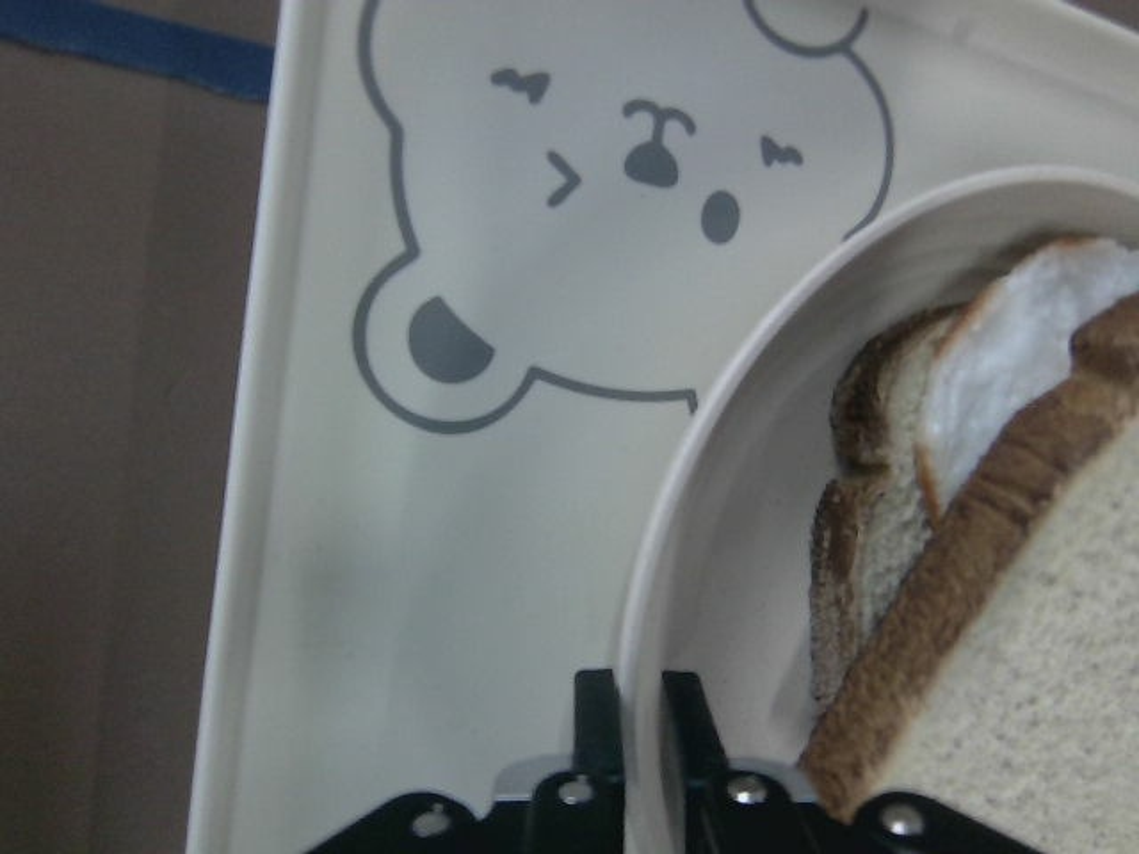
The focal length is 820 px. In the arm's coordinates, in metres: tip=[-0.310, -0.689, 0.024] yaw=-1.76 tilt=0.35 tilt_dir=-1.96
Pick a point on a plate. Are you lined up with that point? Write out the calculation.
Plate: at (718, 609)
Where the gripper would land: (632, 719)
Gap right in the image ≈ 0.023 m
Gap up in the image ≈ 0.017 m
Image right, in the arm's axes = (cos(yaw), sin(yaw)) = (cos(-1.76), sin(-1.76)) = (-0.188, -0.982)
Image up, in the arm's axes = (-sin(yaw), cos(yaw)) = (0.982, -0.188)
Move = gap right × image right + gap up × image up = 0.023 × (-0.188, -0.982) + 0.017 × (0.982, -0.188) = (0.012, -0.026) m
Target = tip + move = (-0.310, -0.689) + (0.012, -0.026) = (-0.298, -0.715) m
Length of the move = √(0.012² + (-0.026)²) = 0.029 m
Lined up (within 0.02 m)? 0.029 ≥ 0.02, so no
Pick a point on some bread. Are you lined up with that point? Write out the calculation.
Bread: at (872, 525)
Where the gripper would land: (632, 719)
Gap right in the image ≈ 0.050 m
Gap up in the image ≈ 0.036 m
Image right, in the arm's axes = (cos(yaw), sin(yaw)) = (cos(-1.76), sin(-1.76)) = (-0.188, -0.982)
Image up, in the arm's axes = (-sin(yaw), cos(yaw)) = (0.982, -0.188)
Move = gap right × image right + gap up × image up = 0.050 × (-0.188, -0.982) + 0.036 × (0.982, -0.188) = (0.026, -0.056) m
Target = tip + move = (-0.310, -0.689) + (0.026, -0.056) = (-0.284, -0.745) m
Length of the move = √(0.026² + (-0.056)²) = 0.062 m
Lined up (within 0.02 m)? 0.062 ≥ 0.02, so no
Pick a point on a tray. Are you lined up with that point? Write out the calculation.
Tray: at (536, 209)
Where the gripper would land: (632, 719)
Gap right in the image ≈ -0.012 m
Gap up in the image ≈ 0.099 m
Image right, in the arm's axes = (cos(yaw), sin(yaw)) = (cos(-1.76), sin(-1.76)) = (-0.188, -0.982)
Image up, in the arm's axes = (-sin(yaw), cos(yaw)) = (0.982, -0.188)
Move = gap right × image right + gap up × image up = -0.012 × (-0.188, -0.982) + 0.099 × (0.982, -0.188) = (0.099, -0.007) m
Target = tip + move = (-0.310, -0.689) + (0.099, -0.007) = (-0.211, -0.696) m
Length of the move = √(0.099² + (-0.007)²) = 0.099 m
Lined up (within 0.02 m)? 0.099 ≥ 0.02, so no
